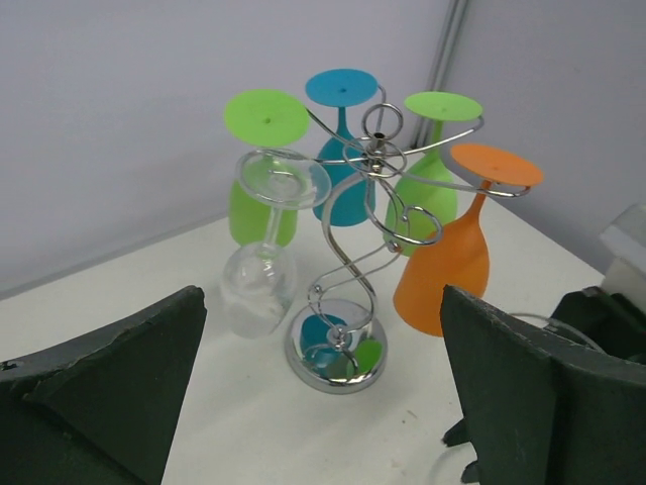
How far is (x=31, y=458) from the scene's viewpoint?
0.215ft

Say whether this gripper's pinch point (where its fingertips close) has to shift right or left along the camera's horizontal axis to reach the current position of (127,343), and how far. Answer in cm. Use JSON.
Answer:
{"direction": "left", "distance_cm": 4.6}

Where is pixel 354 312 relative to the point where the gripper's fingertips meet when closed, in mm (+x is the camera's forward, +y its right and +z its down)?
(448, 47, 82)

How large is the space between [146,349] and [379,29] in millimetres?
781

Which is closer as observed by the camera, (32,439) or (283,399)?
(32,439)

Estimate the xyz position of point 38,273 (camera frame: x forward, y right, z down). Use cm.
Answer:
(62.3, -45.3, 4.3)

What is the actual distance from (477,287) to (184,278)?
18.21 inches

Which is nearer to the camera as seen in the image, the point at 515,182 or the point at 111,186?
the point at 515,182

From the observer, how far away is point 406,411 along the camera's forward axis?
20.20 inches

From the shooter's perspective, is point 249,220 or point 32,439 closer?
point 32,439

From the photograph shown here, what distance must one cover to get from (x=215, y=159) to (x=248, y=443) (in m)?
0.459

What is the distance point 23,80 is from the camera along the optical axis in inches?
18.26

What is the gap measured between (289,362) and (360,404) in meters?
0.111

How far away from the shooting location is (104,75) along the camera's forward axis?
510mm

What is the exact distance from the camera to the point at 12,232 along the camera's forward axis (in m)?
0.561

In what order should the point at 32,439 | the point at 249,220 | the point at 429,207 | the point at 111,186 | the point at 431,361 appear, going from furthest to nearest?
the point at 111,186 → the point at 431,361 → the point at 249,220 → the point at 429,207 → the point at 32,439

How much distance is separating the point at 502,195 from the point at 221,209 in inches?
23.03

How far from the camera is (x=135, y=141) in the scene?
58.8 cm

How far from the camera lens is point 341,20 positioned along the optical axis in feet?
2.214

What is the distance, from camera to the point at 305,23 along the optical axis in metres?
0.637

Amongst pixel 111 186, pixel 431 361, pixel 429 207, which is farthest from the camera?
pixel 111 186

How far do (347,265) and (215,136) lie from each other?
366 millimetres

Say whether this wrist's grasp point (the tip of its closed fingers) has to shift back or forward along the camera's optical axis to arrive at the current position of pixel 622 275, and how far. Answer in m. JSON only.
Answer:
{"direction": "forward", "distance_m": 0.061}

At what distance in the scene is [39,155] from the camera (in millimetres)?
521

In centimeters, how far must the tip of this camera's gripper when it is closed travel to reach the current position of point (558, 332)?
15.8

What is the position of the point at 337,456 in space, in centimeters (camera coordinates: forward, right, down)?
(46.9, 1.7, 25.0)

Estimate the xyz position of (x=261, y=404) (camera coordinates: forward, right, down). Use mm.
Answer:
(505, -79, 202)
